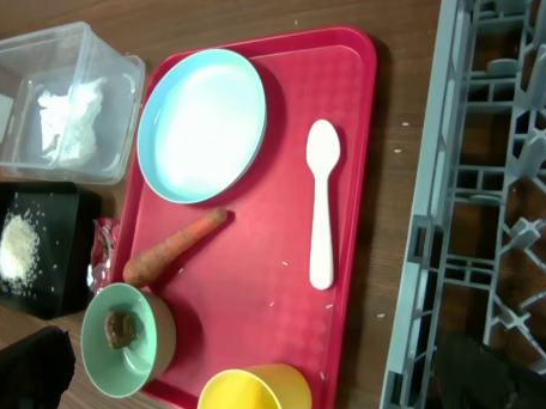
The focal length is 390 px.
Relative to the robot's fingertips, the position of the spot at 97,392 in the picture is lower.
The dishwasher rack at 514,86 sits 0.312 metres from the gripper's fingertips.
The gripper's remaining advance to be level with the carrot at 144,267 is 0.291 metres.
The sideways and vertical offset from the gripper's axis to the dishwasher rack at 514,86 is 0.201 metres right and 0.031 metres up.
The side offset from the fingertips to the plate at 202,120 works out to 0.061 metres left.
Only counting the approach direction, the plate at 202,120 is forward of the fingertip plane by 0.393 metres.
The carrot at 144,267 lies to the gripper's left.
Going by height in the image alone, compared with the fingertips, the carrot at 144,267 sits higher.
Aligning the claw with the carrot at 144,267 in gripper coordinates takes 0.121 metres left and 0.171 metres down.
